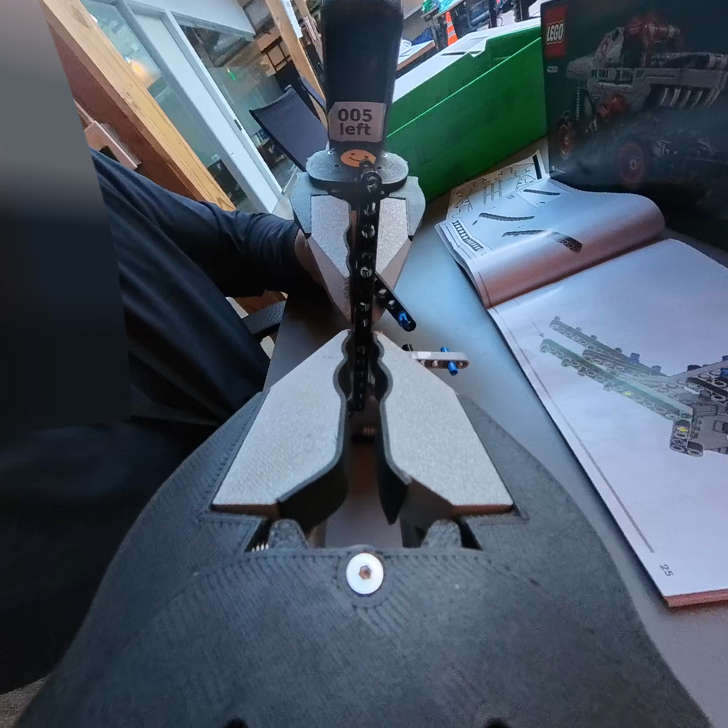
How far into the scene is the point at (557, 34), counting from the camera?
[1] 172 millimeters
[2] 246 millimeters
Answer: [2] 246 millimeters
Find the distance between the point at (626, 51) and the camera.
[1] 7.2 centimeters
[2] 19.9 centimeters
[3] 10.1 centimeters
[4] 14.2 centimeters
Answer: [2] 19.9 centimeters
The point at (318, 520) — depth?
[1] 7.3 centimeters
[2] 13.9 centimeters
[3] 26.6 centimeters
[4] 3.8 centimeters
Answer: [1] 7.3 centimeters
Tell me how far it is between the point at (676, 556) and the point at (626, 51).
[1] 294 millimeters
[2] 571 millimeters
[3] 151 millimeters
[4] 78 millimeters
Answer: [1] 294 millimeters
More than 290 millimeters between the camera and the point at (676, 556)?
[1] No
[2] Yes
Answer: [1] No
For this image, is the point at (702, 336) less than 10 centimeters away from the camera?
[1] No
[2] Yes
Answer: [1] No
